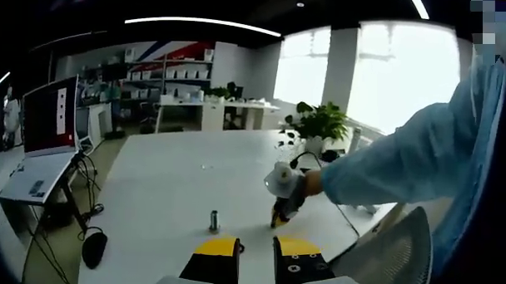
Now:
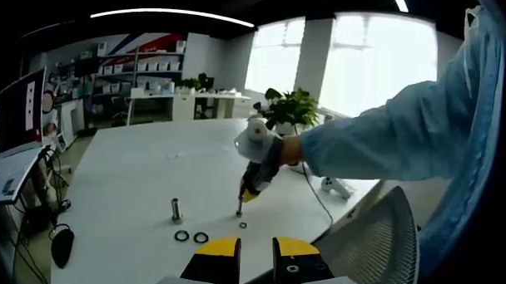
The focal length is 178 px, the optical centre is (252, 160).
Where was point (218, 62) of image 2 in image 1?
[246, 71]
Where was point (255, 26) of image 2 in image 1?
[281, 35]
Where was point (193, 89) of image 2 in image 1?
[222, 98]
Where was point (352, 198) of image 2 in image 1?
[378, 214]
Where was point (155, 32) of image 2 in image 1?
[182, 40]
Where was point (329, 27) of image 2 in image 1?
[354, 37]
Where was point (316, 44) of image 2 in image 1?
[343, 54]
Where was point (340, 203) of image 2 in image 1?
[366, 218]
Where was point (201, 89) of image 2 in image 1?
[231, 98]
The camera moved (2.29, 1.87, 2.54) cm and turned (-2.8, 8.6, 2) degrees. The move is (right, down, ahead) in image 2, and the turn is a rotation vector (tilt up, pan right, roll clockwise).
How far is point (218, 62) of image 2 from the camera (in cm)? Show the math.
Match in image 1: (246, 71)
Lens distortion: too large to triangulate
Depth ≈ 493.4 cm
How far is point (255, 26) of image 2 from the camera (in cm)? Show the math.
Match in image 1: (281, 35)
Lens distortion: too large to triangulate
Depth ≈ 367.3 cm
